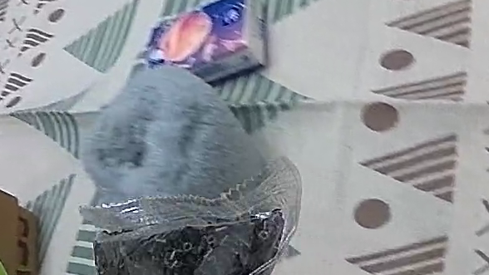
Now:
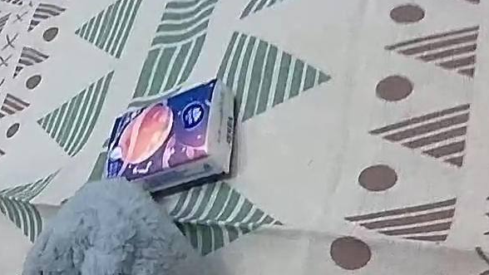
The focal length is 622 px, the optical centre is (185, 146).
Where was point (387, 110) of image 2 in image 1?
[400, 6]
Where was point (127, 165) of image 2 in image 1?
[170, 63]
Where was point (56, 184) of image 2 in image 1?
[92, 96]
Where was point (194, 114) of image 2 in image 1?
[230, 14]
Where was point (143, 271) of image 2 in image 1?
[204, 134]
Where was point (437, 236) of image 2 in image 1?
[453, 98]
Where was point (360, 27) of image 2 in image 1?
out of view
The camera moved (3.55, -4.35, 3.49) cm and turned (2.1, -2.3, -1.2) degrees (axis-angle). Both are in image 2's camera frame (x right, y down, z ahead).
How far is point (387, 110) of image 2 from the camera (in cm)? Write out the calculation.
Same point in image 1: (400, 6)
Lens distortion: too large to triangulate
Depth ≈ 26.9 cm
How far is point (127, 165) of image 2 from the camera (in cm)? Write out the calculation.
Same point in image 1: (170, 63)
Lens distortion: small
Without the rotation = (170, 63) rotated by (-2.1, 2.3, 1.2) degrees = (196, 86)
Parallax in y = 86 - 165 = -79 px
Pixels from centre = 86 - 146 = -60 px
Depth = (focal length · move down - pixels from centre · move ahead) / parallax = (622 · (-4.35) - (-60) · 3.49) / (-79) = (-2705.7 - (-209.4)) / (-79) = -2496.3 / (-79) = 31.6 cm
